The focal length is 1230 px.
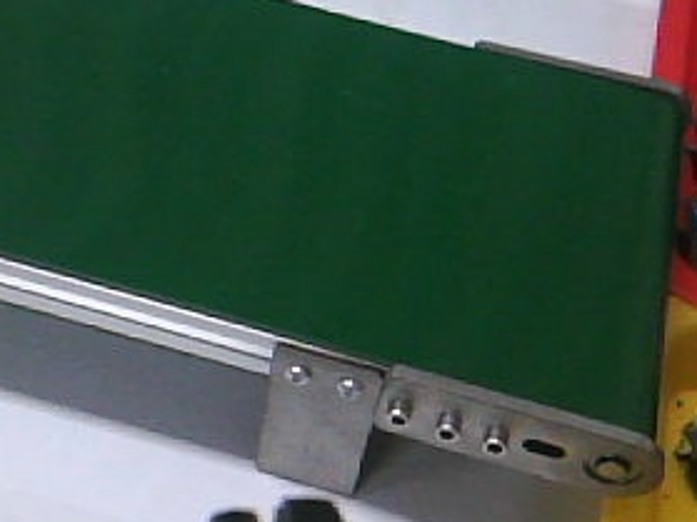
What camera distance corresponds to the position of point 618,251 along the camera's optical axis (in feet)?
1.286

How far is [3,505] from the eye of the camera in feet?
1.260

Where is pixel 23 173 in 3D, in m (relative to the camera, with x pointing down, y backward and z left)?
(-0.027, -0.380, 0.102)

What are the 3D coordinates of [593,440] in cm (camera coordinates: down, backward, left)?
(5.0, -34.9, -6.8)

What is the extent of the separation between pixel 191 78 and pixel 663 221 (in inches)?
6.41

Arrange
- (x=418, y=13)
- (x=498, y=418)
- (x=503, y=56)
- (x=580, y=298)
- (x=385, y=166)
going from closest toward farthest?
(x=498, y=418) → (x=580, y=298) → (x=385, y=166) → (x=503, y=56) → (x=418, y=13)

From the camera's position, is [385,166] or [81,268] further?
[385,166]

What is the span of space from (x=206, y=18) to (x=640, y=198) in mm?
163

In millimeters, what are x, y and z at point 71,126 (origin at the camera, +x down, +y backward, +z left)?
(-44, -396, 90)

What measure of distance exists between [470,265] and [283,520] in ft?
0.903

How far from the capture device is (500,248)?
0.387m

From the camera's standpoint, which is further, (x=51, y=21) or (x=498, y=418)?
(x=51, y=21)

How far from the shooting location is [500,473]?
0.416 metres

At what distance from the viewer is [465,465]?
41.6 centimetres

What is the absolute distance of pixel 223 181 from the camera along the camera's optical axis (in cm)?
38.9

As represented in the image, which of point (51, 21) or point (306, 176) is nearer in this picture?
point (306, 176)

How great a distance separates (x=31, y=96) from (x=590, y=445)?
0.209 meters

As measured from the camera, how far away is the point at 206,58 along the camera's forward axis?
425 millimetres

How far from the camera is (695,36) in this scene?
57.6 cm

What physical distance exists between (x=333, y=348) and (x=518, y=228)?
0.078 metres

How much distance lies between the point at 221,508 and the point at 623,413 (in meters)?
0.130

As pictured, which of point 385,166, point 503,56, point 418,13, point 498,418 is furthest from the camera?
point 418,13

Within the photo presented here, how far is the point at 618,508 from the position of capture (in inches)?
15.00
